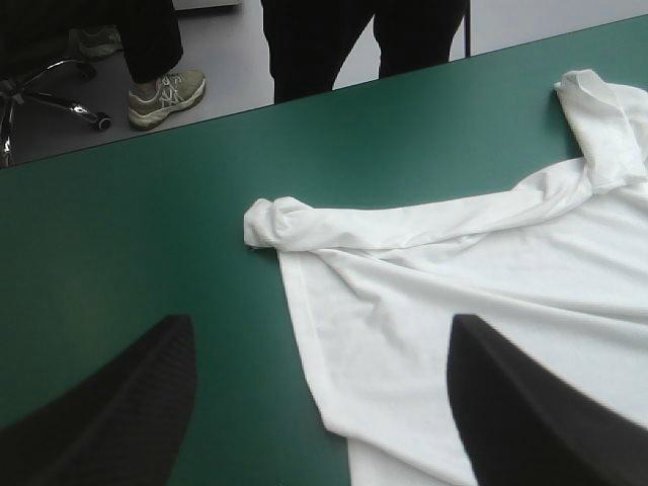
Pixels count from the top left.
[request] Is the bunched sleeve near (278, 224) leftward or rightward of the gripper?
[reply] Left!
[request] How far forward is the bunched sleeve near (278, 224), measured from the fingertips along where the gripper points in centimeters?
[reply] 38.6 cm ahead.
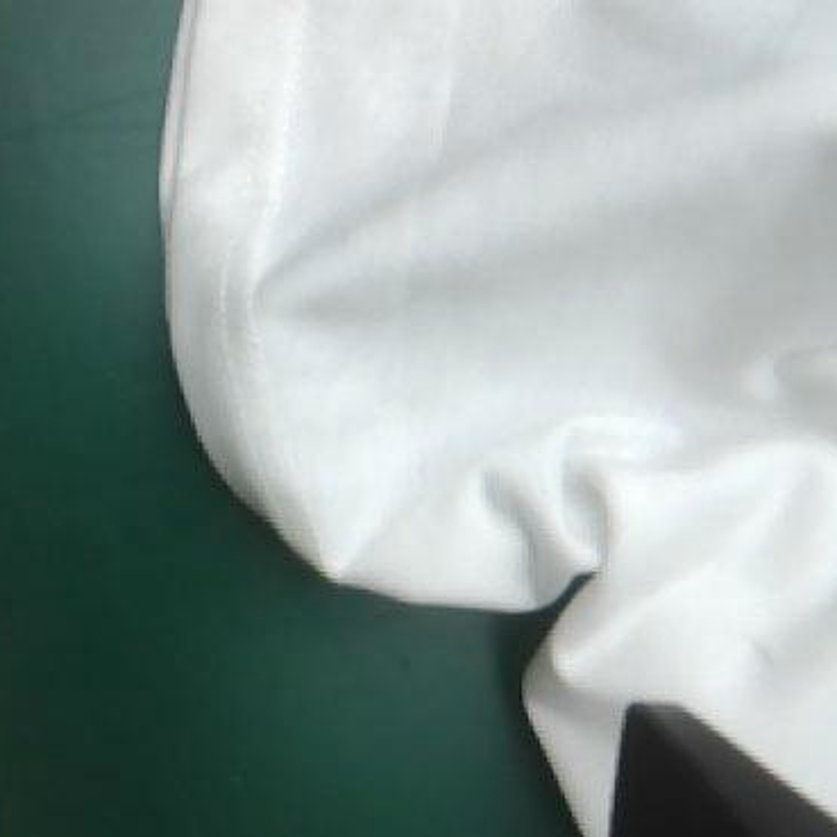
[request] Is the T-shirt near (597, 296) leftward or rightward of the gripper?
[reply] Right!
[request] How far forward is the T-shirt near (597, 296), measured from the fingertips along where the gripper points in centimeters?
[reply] 11.3 cm ahead.
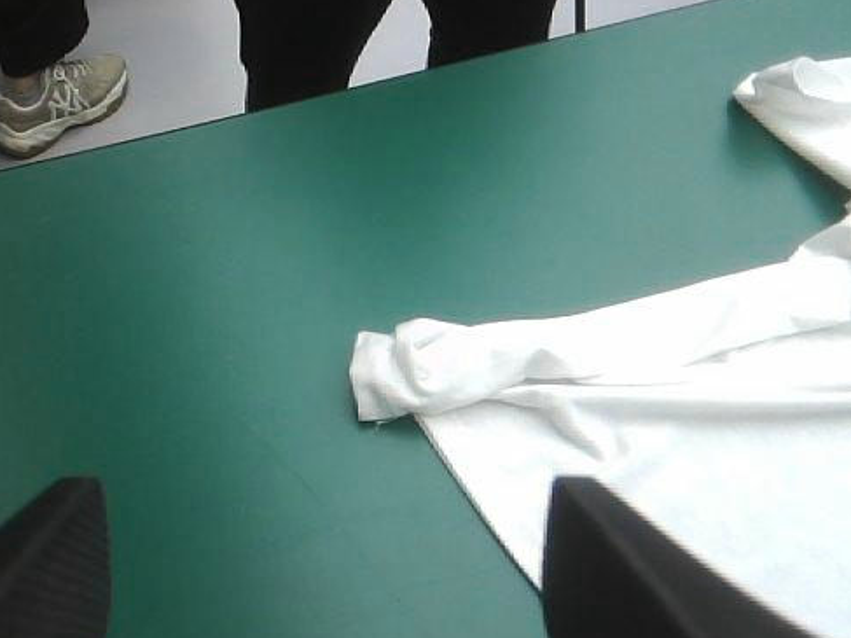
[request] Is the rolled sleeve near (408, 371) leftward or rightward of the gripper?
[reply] Right!
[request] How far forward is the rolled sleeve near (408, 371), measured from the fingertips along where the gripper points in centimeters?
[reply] 36.6 cm ahead.
